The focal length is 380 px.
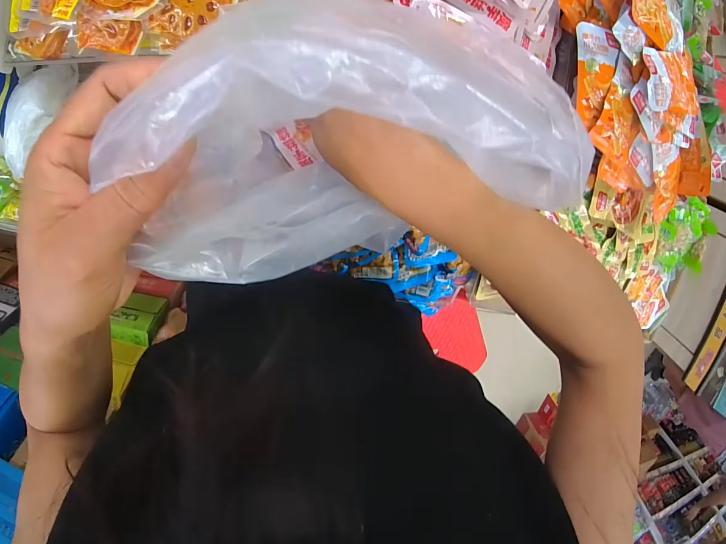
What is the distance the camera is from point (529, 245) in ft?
0.733

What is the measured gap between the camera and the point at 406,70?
0.258 feet

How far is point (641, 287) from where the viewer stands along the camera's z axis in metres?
0.579

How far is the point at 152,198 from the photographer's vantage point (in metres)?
0.102

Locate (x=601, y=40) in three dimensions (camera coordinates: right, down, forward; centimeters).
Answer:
(25.6, -22.6, 26.7)

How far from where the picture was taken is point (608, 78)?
283mm

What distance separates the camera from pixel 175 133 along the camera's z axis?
0.088 m

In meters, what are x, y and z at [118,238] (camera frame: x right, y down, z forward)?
(-0.077, -0.011, 0.100)

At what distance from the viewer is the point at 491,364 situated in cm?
100.7

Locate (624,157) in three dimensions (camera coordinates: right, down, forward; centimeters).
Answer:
(29.7, -12.1, 32.7)

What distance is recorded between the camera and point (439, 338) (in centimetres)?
98.0

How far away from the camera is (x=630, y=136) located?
12.36 inches
